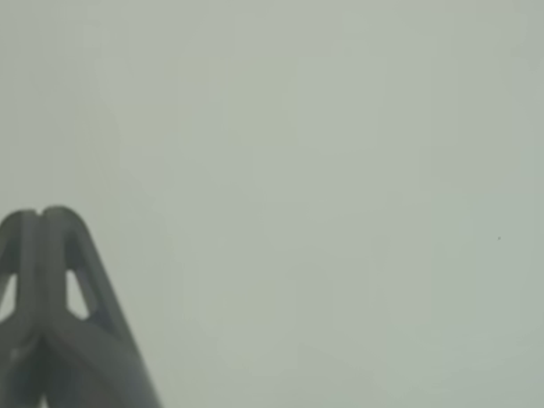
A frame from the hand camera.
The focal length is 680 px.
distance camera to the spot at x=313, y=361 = 0.865 m
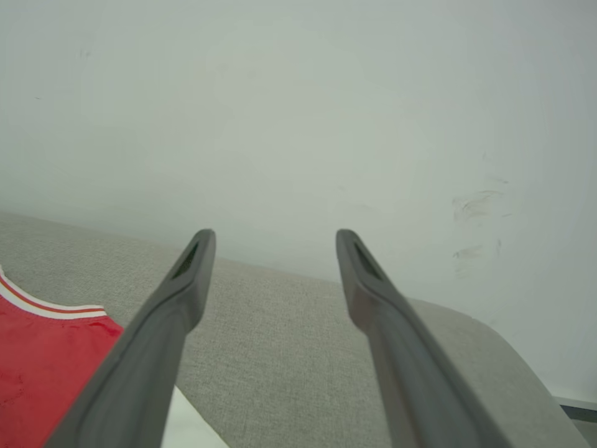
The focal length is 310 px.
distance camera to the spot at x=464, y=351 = 0.363 m
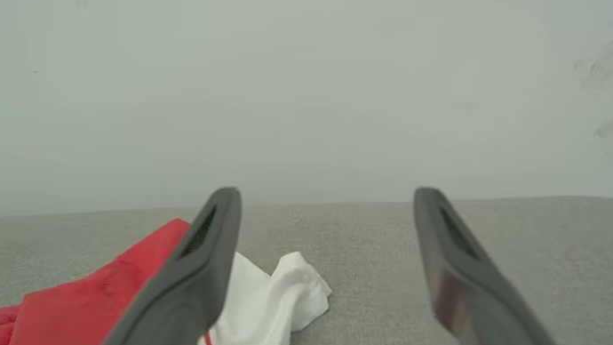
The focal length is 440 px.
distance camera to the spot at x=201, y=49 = 0.628 m
